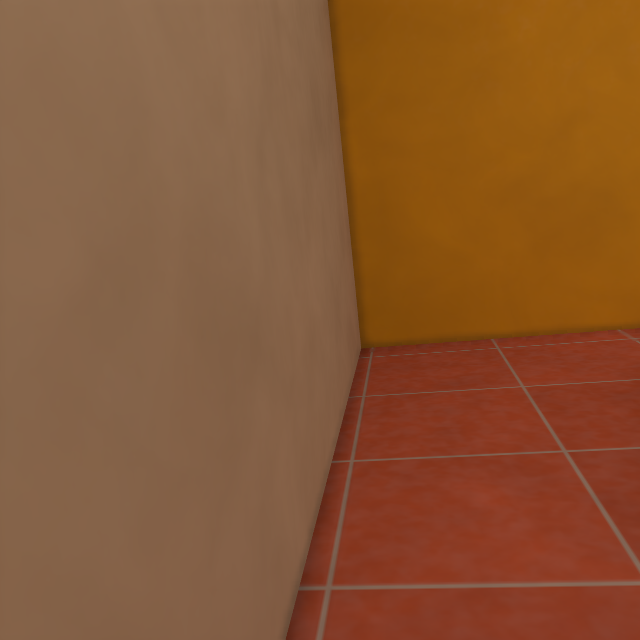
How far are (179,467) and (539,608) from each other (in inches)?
25.41

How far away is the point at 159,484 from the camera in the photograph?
513mm

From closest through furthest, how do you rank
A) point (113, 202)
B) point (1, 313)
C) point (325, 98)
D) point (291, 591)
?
point (1, 313), point (113, 202), point (291, 591), point (325, 98)

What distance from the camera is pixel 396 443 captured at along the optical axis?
157.4cm

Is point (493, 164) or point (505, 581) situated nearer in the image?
point (505, 581)

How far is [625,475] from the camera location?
4.194 ft

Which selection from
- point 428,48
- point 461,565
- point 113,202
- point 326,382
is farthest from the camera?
point 428,48

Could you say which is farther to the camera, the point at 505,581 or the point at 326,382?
the point at 326,382

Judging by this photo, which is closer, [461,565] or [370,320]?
[461,565]

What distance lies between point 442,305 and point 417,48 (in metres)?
1.021

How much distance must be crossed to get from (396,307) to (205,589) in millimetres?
2052

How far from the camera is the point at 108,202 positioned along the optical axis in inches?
18.23

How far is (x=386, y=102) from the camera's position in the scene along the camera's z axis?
2.422 meters

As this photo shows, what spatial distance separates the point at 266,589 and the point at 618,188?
2171 mm

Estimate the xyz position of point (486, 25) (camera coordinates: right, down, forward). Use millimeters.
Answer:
(635, -1123, 2322)

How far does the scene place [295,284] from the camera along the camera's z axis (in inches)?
47.62

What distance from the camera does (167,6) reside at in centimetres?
62.2

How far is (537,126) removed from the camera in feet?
7.770

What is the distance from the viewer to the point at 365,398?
6.427 feet

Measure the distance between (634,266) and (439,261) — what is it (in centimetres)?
76.4

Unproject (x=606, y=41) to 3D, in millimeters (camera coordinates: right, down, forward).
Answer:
(1072, -1043, 2280)

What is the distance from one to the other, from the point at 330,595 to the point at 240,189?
2.159 feet

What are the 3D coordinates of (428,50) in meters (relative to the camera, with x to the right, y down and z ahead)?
(0.421, -1.047, 2.365)
